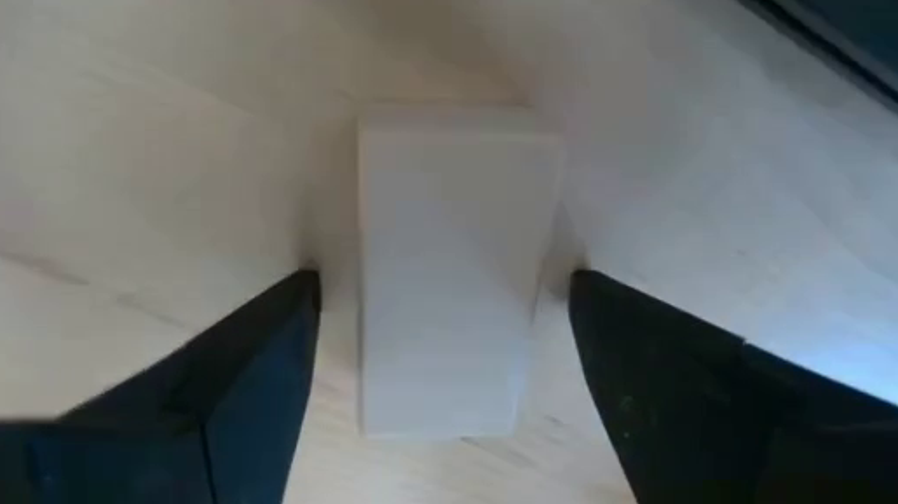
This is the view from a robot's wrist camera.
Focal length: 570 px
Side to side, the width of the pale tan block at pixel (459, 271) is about 3.1 cm.
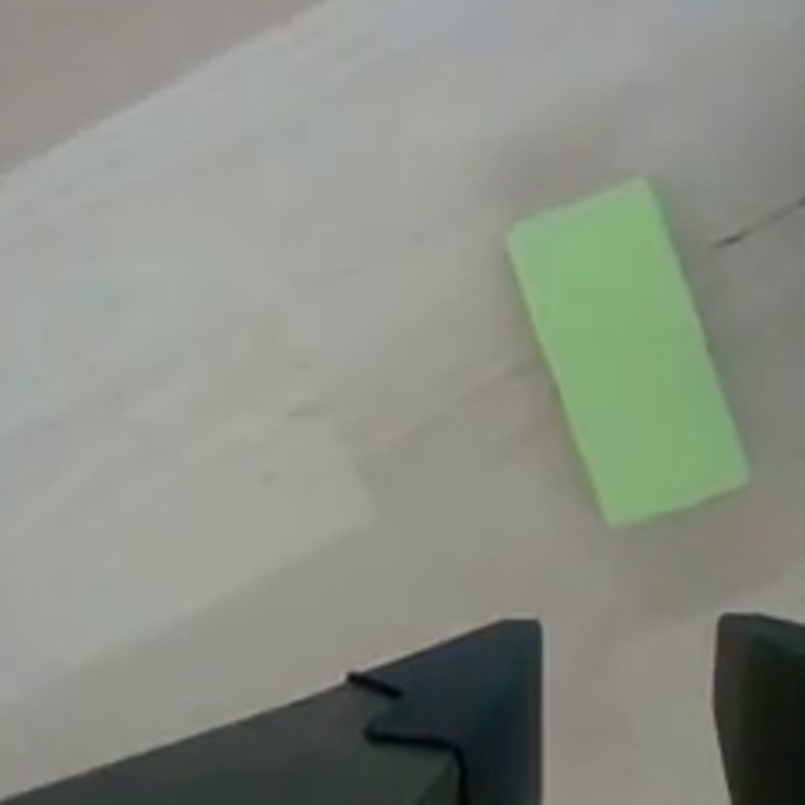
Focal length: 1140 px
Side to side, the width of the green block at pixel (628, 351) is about 2.9 cm.
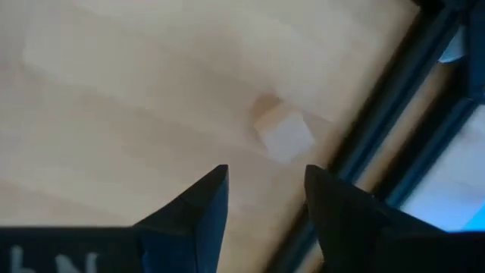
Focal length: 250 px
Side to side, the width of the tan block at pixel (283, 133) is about 3.1 cm.
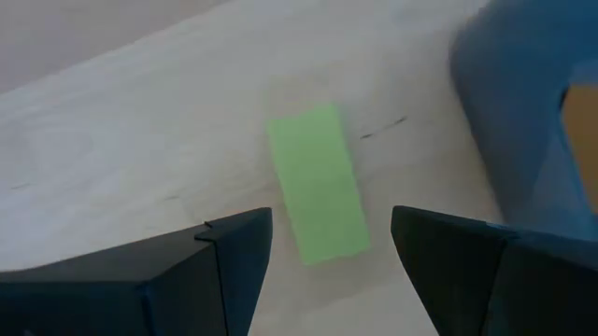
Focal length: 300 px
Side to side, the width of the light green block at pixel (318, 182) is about 3.0 cm.
